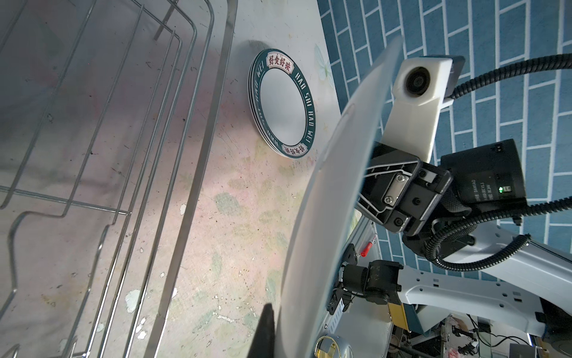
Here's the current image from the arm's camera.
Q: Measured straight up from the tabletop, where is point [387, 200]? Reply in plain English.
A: It's 8.3 inches up.
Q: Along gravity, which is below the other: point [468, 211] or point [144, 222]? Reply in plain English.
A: Point [144, 222] is lower.
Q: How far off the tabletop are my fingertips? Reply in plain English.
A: I'd estimate 7.6 inches.
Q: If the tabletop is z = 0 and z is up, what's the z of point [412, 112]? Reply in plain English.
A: It's 9.1 inches up.
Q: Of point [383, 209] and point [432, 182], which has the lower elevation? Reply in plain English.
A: Point [383, 209] is lower.
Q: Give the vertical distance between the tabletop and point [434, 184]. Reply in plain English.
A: Its height is 9.5 inches.
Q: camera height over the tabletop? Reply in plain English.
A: It's 10.2 inches up.
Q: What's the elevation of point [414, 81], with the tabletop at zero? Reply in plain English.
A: It's 9.3 inches up.
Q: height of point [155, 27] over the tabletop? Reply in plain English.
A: Its height is 0.0 inches.
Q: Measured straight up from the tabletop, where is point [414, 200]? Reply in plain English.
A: Its height is 9.0 inches.
